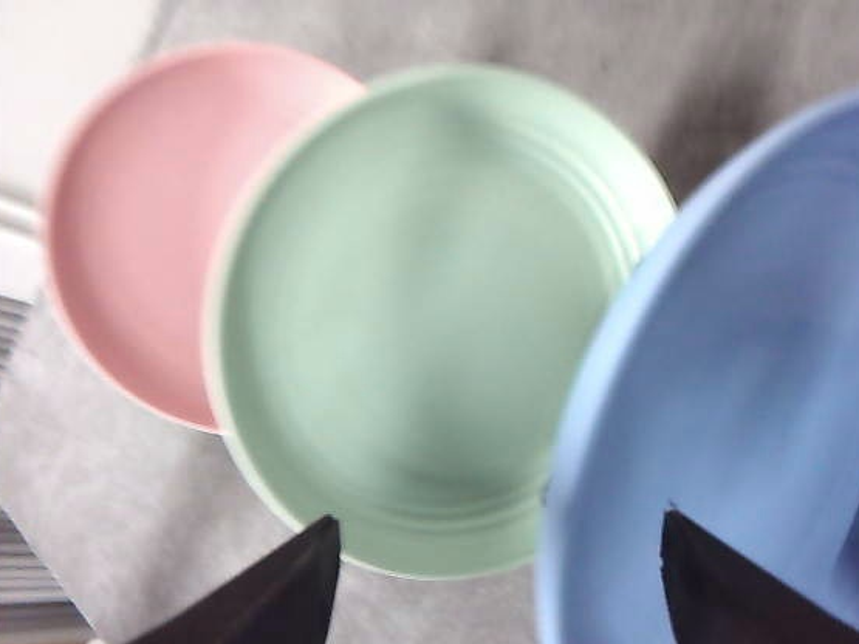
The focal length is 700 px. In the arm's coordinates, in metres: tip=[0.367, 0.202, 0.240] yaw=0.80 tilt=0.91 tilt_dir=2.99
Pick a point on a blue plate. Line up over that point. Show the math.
Blue plate: at (768, 386)
Going straight down, the gripper lands at: (543, 542)
Offset right in the picture ≈ 0.028 m
Offset up in the picture ≈ 0.043 m
Picture right, in the arm's axes = (cos(yaw), sin(yaw)) = (cos(0.80), sin(0.80)) = (0.697, 0.717)
Picture up, in the arm's axes = (-sin(yaw), cos(yaw)) = (-0.717, 0.697)
Move = offset right × picture right + offset up × picture up = 0.028 × (0.697, 0.717) + 0.043 × (-0.717, 0.697) = (-0.011, 0.050) m
Target = tip + move = (0.367, 0.202) + (-0.011, 0.050) = (0.356, 0.252) m
Length of the move = √((-0.011)² + 0.050²) = 0.051 m
Lined up before the move (within 0.02 m)? 0.051 ≥ 0.02, so no
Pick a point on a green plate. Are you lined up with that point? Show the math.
Green plate: at (417, 277)
Going straight down, the gripper lands at: (543, 542)
Offset right in the picture ≈ -0.101 m
Offset up in the picture ≈ 0.113 m
Picture right, in the arm's axes = (cos(yaw), sin(yaw)) = (cos(0.80), sin(0.80)) = (0.697, 0.717)
Picture up, in the arm's axes = (-sin(yaw), cos(yaw)) = (-0.717, 0.697)
Move = offset right × picture right + offset up × picture up = -0.101 × (0.697, 0.717) + 0.113 × (-0.717, 0.697) = (-0.151, 0.006) m
Target = tip + move = (0.367, 0.202) + (-0.151, 0.006) = (0.216, 0.208) m
Length of the move = √((-0.151)² + 0.006²) = 0.151 m
Lined up (within 0.02 m)? 0.151 ≥ 0.02, so no
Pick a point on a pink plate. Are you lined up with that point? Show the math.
Pink plate: at (152, 174)
Going straight down, the gripper lands at: (543, 542)
Offset right in the picture ≈ -0.250 m
Offset up in the picture ≈ 0.195 m
Picture right, in the arm's axes = (cos(yaw), sin(yaw)) = (cos(0.80), sin(0.80)) = (0.697, 0.717)
Picture up, in the arm's axes = (-sin(yaw), cos(yaw)) = (-0.717, 0.697)
Move = offset right × picture right + offset up × picture up = -0.250 × (0.697, 0.717) + 0.195 × (-0.717, 0.697) = (-0.314, -0.043) m
Target = tip + move = (0.367, 0.202) + (-0.314, -0.043) = (0.053, 0.159) m
Length of the move = √((-0.314)² + (-0.043)²) = 0.317 m
Lined up (within 0.02 m)? 0.317 ≥ 0.02, so no
